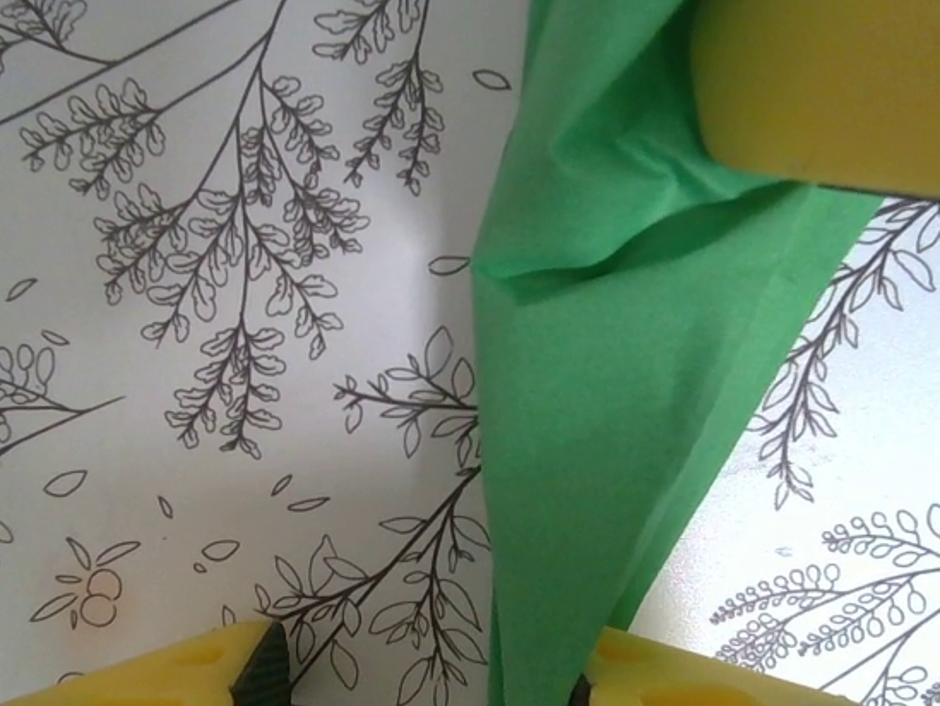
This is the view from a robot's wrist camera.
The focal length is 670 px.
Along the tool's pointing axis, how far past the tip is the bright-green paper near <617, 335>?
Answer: 0.2in.
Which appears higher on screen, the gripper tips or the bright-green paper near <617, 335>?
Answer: The bright-green paper near <617, 335>.
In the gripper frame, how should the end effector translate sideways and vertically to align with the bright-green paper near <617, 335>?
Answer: Right by 1.0in; up by 1.8in.
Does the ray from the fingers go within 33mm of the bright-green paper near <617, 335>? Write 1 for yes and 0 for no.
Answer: 0
